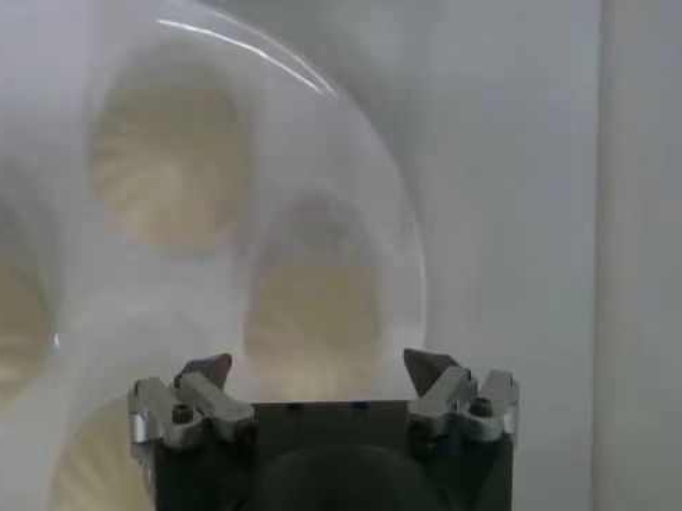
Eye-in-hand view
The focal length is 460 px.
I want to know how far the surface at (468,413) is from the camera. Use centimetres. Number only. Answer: 16
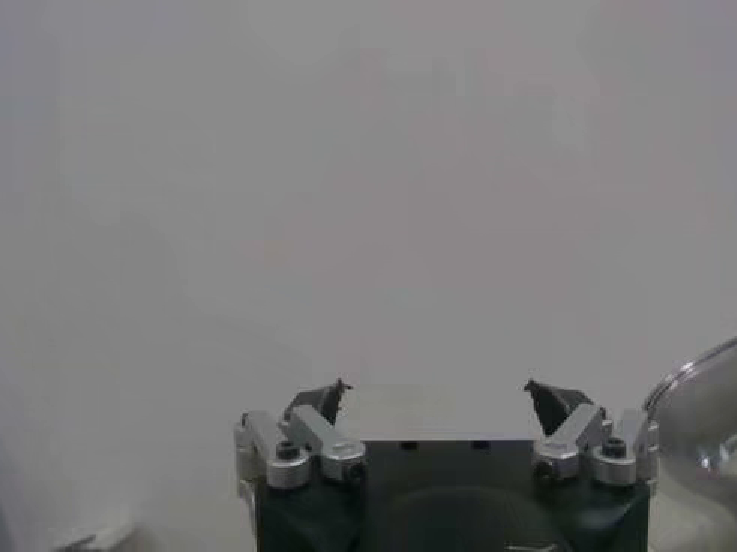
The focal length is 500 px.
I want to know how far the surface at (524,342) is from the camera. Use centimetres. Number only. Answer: 61
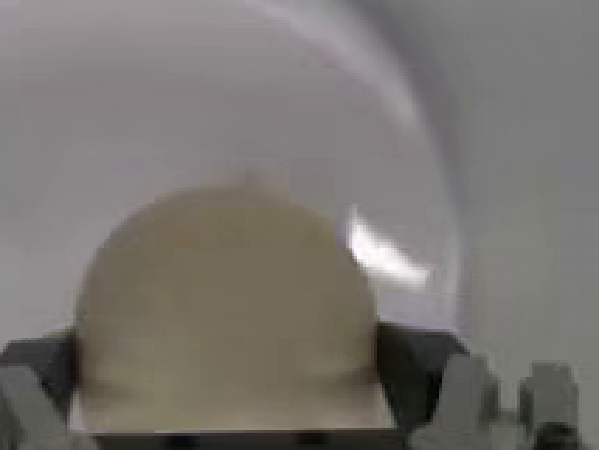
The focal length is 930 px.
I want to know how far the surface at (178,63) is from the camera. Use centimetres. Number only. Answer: 40
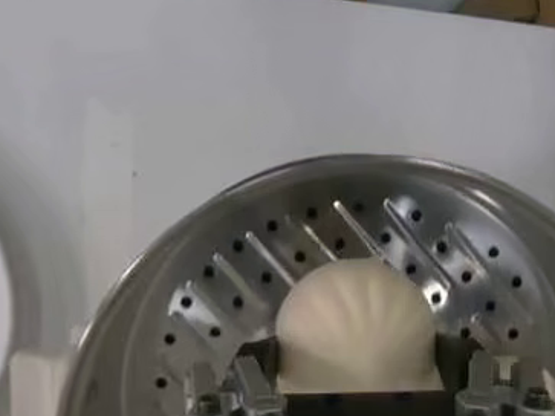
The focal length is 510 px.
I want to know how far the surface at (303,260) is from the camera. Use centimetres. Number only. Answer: 30
